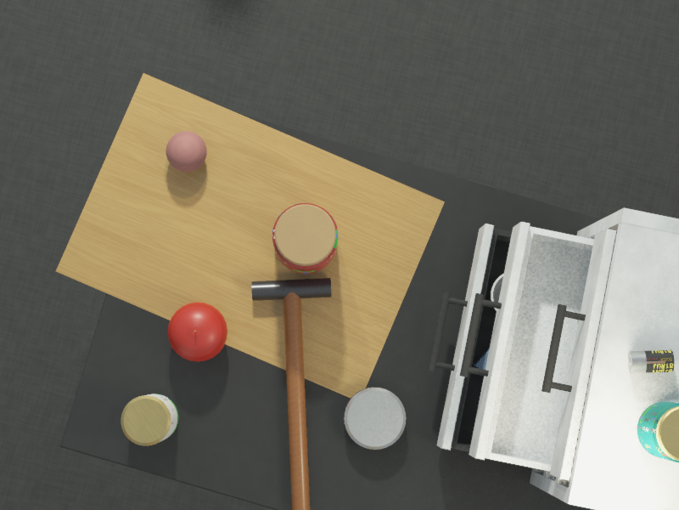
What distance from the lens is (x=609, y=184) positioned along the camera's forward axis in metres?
2.915

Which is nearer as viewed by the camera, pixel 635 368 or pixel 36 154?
pixel 635 368

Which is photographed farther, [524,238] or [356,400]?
[356,400]

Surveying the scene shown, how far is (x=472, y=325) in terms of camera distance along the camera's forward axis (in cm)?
202.3

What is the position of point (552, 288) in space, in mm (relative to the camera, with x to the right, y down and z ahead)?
(283, 44, 2073)

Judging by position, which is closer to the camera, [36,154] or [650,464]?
[650,464]

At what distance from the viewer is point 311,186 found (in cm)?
220.3

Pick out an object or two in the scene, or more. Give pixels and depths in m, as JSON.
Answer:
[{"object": "can", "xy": [149, 419], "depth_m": 2.055}, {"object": "hammer", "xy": [294, 371], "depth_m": 2.159}]

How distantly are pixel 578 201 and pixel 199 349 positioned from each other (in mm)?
1043

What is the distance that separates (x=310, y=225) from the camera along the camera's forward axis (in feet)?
6.754

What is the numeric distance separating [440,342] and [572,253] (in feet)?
0.709

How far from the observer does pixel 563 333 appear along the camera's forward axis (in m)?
2.069

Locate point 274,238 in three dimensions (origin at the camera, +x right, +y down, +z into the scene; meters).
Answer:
(-0.086, -0.022, 2.074)

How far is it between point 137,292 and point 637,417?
73.1cm

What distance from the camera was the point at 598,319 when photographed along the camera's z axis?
1.885 metres

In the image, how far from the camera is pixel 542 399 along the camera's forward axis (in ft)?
6.767

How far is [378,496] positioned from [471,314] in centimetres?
29.6

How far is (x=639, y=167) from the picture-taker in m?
2.919
